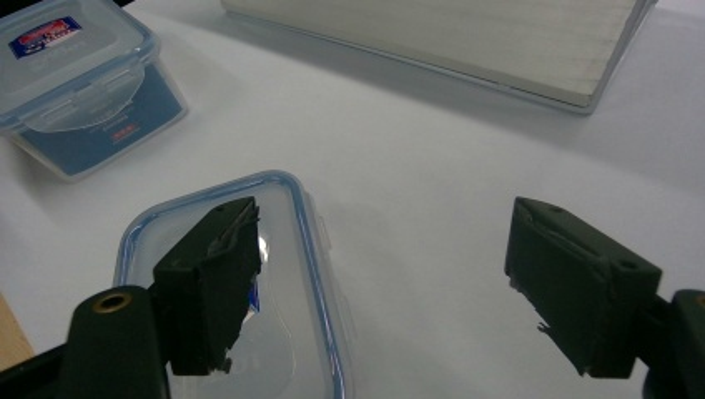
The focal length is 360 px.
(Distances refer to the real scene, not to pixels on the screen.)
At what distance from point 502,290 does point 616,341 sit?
12.2cm

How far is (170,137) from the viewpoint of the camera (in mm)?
300

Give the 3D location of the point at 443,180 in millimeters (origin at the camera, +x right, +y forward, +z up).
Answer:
(58, 229, 12)

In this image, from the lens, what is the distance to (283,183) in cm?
17.9

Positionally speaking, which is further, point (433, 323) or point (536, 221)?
point (433, 323)

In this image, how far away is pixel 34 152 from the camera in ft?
0.823

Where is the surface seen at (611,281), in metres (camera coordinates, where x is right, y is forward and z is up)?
(0.046, 0.064, -0.015)

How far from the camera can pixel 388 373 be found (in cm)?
16.9

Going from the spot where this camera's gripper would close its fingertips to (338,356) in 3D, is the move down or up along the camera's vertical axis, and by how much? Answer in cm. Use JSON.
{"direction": "down", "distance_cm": 4.9}

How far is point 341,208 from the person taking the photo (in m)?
0.229

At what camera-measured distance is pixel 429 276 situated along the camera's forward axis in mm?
193

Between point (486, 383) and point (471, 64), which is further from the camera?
point (471, 64)

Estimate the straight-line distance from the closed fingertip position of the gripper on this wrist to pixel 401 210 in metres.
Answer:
0.111

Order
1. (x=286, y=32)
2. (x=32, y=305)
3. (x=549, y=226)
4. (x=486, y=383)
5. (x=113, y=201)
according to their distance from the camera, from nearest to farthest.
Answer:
(x=549, y=226) < (x=486, y=383) < (x=32, y=305) < (x=113, y=201) < (x=286, y=32)

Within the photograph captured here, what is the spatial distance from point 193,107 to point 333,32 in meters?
0.145

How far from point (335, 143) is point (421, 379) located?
0.539 feet

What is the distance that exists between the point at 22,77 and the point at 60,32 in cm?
5.7

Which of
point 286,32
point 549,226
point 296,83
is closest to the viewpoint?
point 549,226

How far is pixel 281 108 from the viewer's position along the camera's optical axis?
0.983 ft

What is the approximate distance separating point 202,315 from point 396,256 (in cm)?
14.6

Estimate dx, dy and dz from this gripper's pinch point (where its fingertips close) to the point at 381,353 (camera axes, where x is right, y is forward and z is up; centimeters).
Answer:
(0.6, 6.2, -6.8)

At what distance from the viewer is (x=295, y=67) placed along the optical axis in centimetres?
33.3

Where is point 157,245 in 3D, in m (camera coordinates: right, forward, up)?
(-0.091, 0.168, -0.022)

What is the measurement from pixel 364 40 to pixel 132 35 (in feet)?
0.604

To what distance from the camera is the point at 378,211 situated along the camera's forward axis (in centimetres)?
22.3

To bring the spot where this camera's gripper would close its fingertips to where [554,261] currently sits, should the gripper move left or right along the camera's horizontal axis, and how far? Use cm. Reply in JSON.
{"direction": "right", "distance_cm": 3.5}

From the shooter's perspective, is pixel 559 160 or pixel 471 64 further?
pixel 471 64
